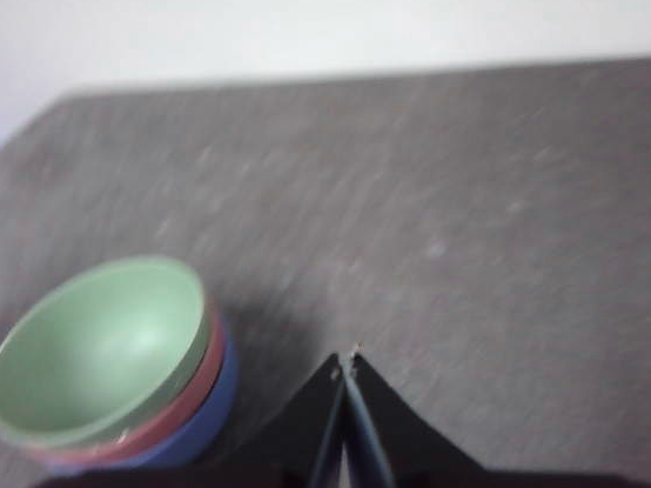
### If the two vertical halves of the frame changed places, would the part of the blue bowl at (180, 447) be found to the right of the centre line? Format: JSON
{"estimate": "yes"}

### To reach the blue bowl at (180, 447) from the image centre, should the gripper move towards or away from the image's right edge? Format: JSON
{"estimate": "away from"}

